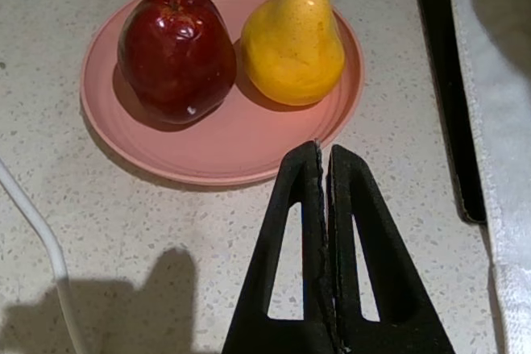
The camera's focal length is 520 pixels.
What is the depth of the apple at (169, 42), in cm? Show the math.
Actual size ≈ 7.6 cm
Edges: (141, 1), (214, 107)
Apparent size = √((214 − 141)² + (107 − 1)²) = 129 px
Depth = focal length × actual size ÷ apparent size = 520 × 7.6 ÷ 129 = 30.6 cm
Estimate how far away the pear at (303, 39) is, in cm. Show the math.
Actual size ≈ 6.2 cm
Edges: (242, 49), (338, 34)
Apparent size = √((338 − 242)² + (49 − 34)²) = 97 px
Depth = focal length × actual size ÷ apparent size = 520 × 6.2 ÷ 97 = 33.2 cm
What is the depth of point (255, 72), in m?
0.34
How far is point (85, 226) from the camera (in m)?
0.32
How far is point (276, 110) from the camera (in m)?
0.36
